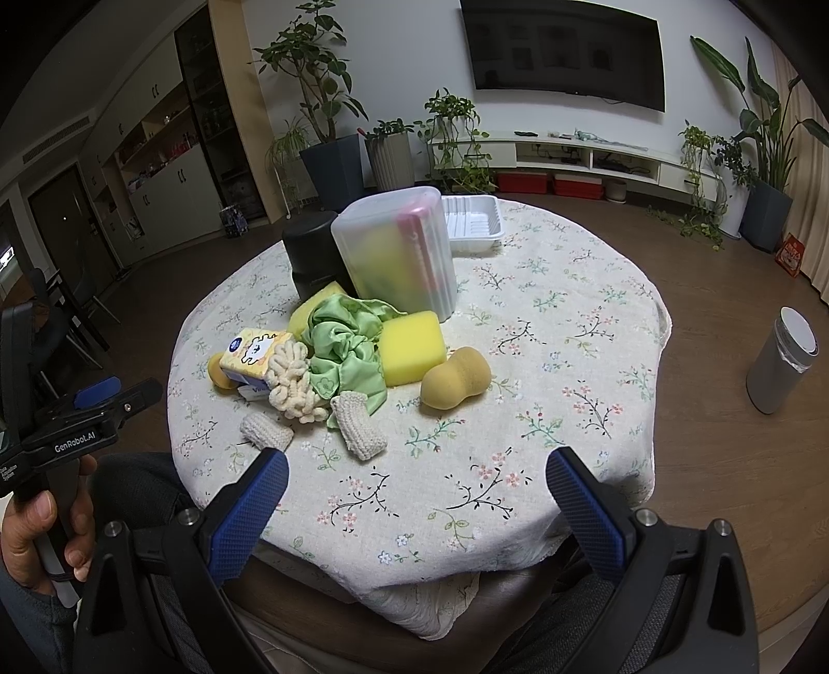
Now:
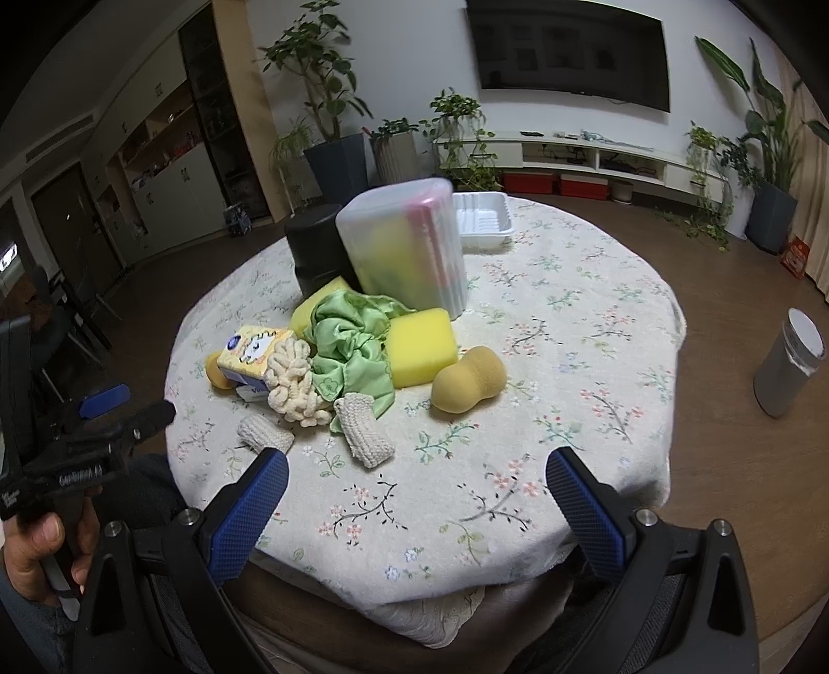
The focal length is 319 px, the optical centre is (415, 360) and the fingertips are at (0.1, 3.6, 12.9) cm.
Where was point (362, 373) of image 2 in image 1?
[357, 372]
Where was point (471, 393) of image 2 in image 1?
[458, 391]
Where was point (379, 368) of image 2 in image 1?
[372, 368]
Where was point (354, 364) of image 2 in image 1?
[349, 364]
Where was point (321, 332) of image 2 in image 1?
[318, 334]
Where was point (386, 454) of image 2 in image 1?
[379, 448]
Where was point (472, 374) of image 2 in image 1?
[458, 373]
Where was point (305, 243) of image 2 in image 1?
[302, 250]
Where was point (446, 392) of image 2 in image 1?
[434, 390]
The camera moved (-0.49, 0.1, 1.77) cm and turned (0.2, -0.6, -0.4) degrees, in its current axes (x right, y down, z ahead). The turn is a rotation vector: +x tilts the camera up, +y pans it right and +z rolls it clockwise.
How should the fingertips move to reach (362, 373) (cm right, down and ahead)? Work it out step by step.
Same point in image 1: (357, 372)
Lens distortion: small
Corrected for the turn = (357, 372) rotated by (-0.2, 0.6, 0.4) degrees = (360, 373)
Shift in x = 360 - 362 = -2 px, too small to triangulate
Depth by eye: about 23.1 cm
Right of the camera = (x - centre x) * depth / focal length = (362 - 415) * 23.1 / 319 = -3.8 cm
Down from the camera = (y - centre y) * depth / focal length = (373 - 360) * 23.1 / 319 = 0.9 cm
From the fingertips = (right, down, depth) - fingertips = (-3.8, 0.9, 23.1) - (0.1, 3.6, 12.9) = (-3.9, -2.7, 10.2) cm
Between the fingers? no
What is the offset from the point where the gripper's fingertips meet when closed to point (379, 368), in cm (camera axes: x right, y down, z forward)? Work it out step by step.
Same point in image 1: (372, 368)
Lens distortion: small
Corrected for the turn = (372, 368) rotated by (-0.2, 0.6, 0.4) degrees = (375, 369)
Shift in x = 375 - 379 = -4 px, too small to triangulate
Depth by eye: about 23.6 cm
Right of the camera = (x - centre x) * depth / focal length = (379 - 415) * 23.6 / 319 = -2.7 cm
Down from the camera = (y - centre y) * depth / focal length = (368 - 360) * 23.6 / 319 = 0.6 cm
From the fingertips = (right, down, depth) - fingertips = (-2.7, 0.6, 23.6) - (0.1, 3.6, 12.9) = (-2.8, -3.0, 10.7) cm
Between the fingers? no
